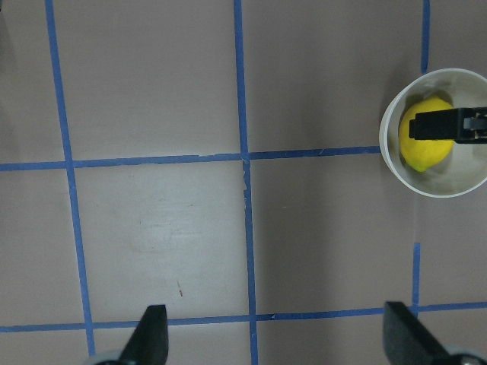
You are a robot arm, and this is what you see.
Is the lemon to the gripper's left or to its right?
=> right
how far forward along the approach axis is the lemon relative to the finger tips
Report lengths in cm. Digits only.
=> 27.8
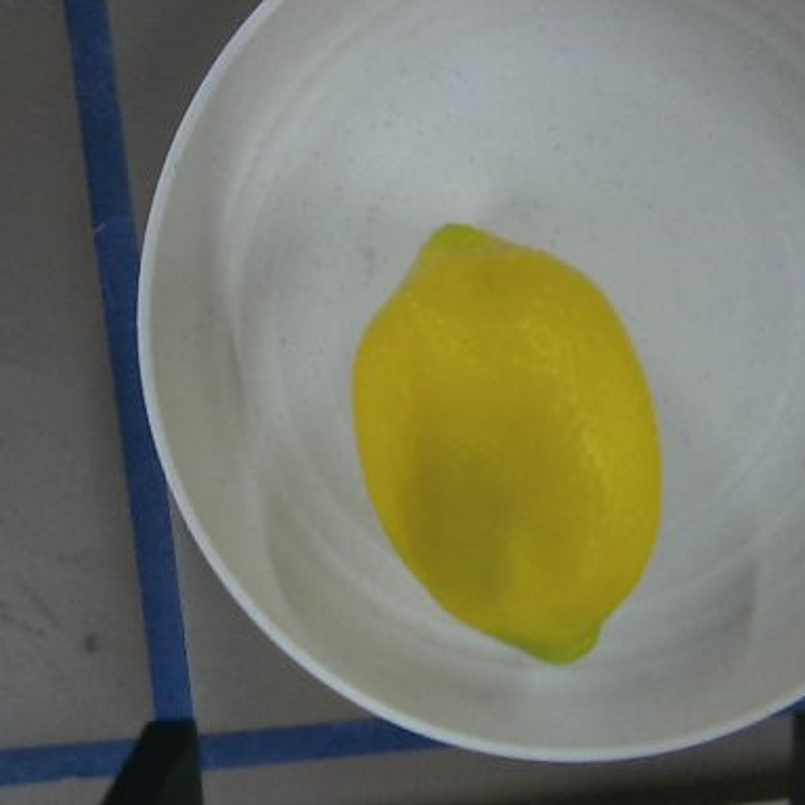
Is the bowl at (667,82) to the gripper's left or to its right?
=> right
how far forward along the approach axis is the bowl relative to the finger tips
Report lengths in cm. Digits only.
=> 8.5
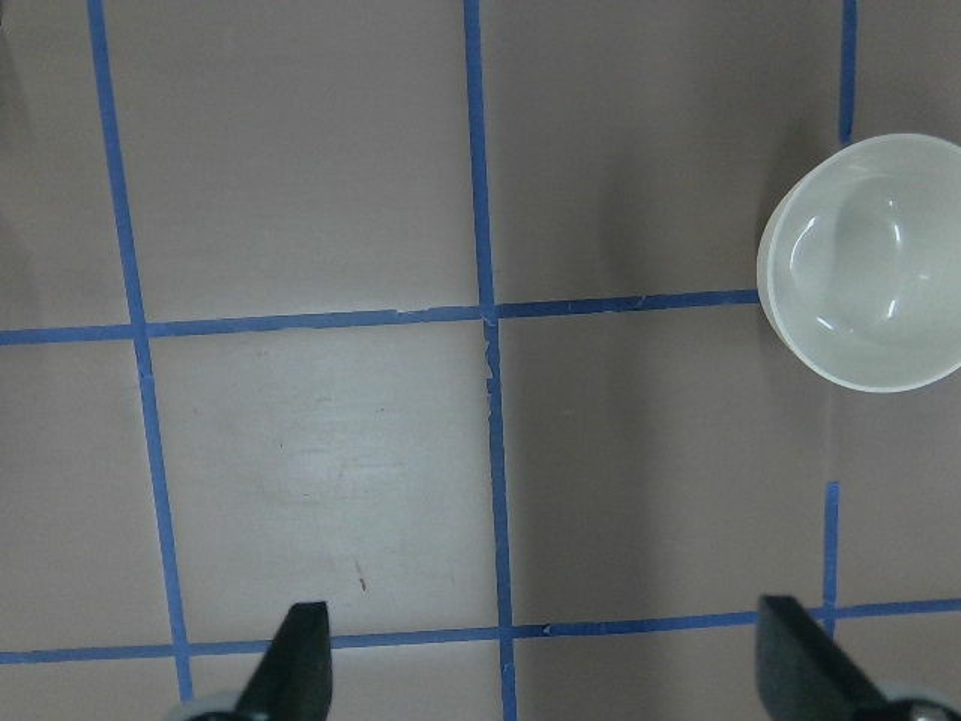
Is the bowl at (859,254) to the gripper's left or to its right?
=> right
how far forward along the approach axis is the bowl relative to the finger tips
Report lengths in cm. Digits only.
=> 32.0
